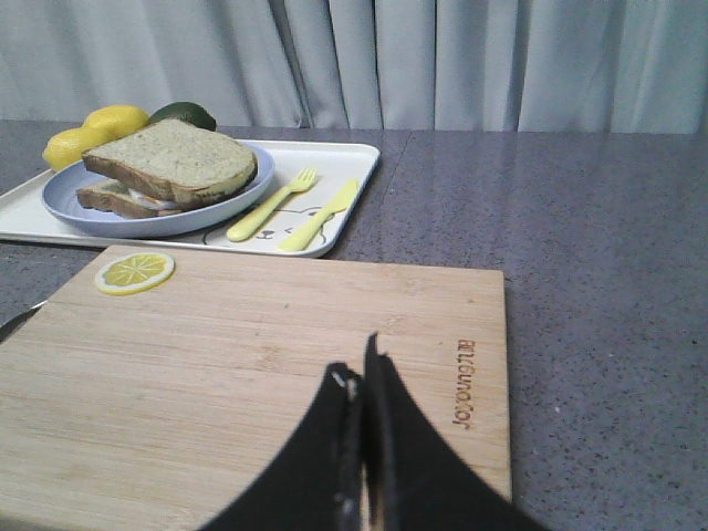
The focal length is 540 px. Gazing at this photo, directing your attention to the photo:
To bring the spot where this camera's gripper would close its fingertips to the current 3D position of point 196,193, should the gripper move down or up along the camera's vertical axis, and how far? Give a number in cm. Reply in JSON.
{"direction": "up", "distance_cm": 8.5}

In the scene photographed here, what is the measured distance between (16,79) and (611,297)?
0.89m

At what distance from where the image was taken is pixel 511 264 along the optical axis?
0.44 meters

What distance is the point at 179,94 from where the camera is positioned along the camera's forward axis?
806 mm

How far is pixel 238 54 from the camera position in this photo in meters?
0.76

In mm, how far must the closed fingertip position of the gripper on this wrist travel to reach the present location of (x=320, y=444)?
36

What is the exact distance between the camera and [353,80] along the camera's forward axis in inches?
28.97

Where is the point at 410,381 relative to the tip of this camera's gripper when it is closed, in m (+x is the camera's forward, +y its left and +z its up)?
(0.197, -0.032, -0.042)

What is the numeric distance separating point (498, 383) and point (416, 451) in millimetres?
246

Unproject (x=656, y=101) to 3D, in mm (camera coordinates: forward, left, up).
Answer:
(662, -368, 182)

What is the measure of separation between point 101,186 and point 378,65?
381mm

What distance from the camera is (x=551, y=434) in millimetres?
296

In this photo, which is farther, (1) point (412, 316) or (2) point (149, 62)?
(2) point (149, 62)

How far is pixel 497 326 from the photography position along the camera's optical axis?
1.150ft

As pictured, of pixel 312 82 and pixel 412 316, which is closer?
pixel 412 316

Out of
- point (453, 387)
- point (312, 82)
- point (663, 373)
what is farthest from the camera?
point (312, 82)

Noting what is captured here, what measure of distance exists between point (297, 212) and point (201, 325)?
0.20m

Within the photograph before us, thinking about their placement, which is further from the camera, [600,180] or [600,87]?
[600,87]

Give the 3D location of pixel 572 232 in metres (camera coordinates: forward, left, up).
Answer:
(0.484, -0.196, 0.018)

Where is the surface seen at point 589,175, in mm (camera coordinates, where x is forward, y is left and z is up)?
(589, -256, 83)

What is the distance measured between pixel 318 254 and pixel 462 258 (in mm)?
122

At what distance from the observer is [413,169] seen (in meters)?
0.63

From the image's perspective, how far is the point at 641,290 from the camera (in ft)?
1.33

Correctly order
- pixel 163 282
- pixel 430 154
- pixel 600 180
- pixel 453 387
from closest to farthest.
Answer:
pixel 453 387 < pixel 163 282 < pixel 600 180 < pixel 430 154

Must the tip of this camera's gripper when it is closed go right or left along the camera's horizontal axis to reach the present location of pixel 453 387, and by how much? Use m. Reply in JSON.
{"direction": "right", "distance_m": 0.055}

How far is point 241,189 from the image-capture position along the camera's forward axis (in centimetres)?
54.2
